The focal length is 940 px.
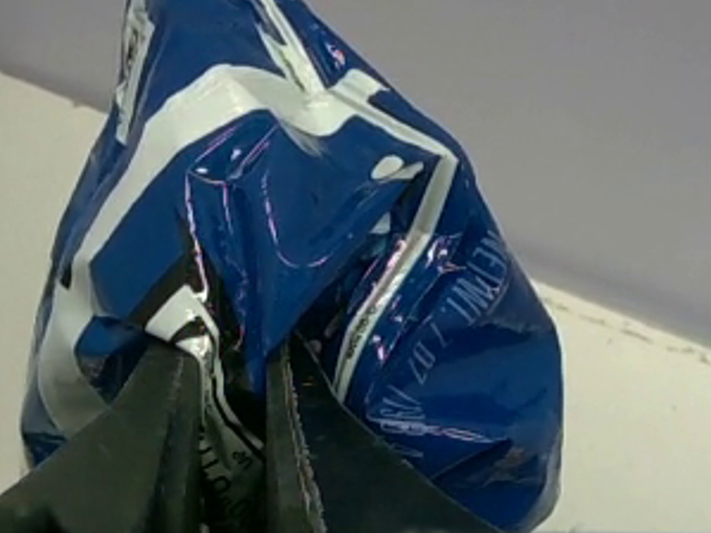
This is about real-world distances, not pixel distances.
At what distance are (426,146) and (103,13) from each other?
0.610 meters

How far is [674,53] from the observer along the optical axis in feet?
1.911

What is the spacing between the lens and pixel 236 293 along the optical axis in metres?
0.131

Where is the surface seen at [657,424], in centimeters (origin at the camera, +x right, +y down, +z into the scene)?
(20.7, 11.0, 68.2)

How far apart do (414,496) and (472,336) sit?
0.236ft

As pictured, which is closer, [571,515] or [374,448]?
[374,448]

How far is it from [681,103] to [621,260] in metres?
0.149

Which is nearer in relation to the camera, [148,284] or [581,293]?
[148,284]

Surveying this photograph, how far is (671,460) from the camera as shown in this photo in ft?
2.191

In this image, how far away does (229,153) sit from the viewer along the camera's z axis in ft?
0.453

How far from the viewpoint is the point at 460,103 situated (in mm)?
656

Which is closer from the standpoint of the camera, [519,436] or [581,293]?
[519,436]

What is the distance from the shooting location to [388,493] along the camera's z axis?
8.3 centimetres

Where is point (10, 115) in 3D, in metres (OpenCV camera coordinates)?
(-0.286, -0.125, 0.746)

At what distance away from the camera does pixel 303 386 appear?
0.114m

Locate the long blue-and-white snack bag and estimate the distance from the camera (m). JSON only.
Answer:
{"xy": [296, 174], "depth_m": 0.137}

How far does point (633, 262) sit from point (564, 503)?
19.1cm

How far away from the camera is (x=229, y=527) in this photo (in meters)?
0.133
